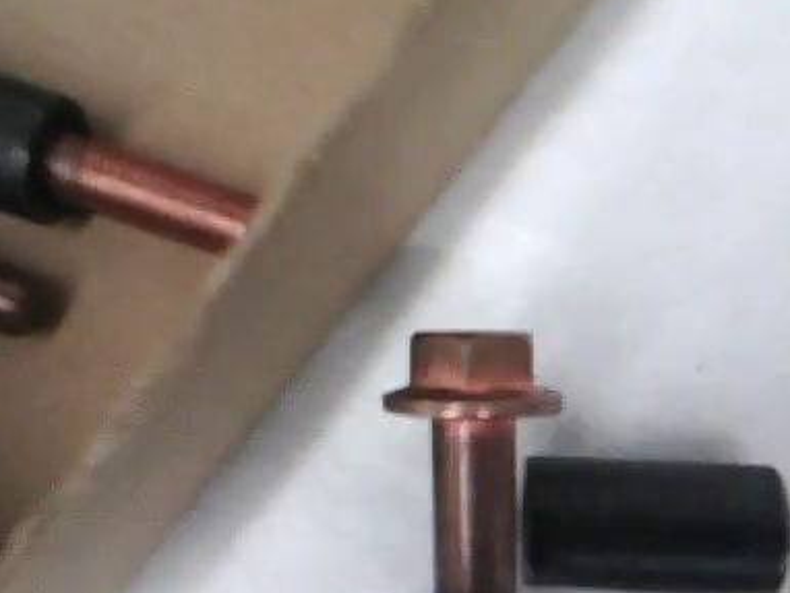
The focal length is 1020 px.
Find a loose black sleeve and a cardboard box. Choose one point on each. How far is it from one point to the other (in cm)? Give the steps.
Loose black sleeve: at (654, 529), depth ≈ 13.0 cm
Cardboard box: at (193, 393), depth ≈ 11.8 cm
Difference in the image plane ≈ 5.8 cm
Depth difference = 13.0 - 11.8 = 1.2 cm
Straight-line distance = √(difference in the image plane² + depth difference²) = √(5.8² + 1.2²) = 5.9 cm
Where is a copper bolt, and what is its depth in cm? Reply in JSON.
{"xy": [472, 447], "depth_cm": 10.5}
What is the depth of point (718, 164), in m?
0.149
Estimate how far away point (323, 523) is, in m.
0.150
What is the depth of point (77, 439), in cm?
14.9
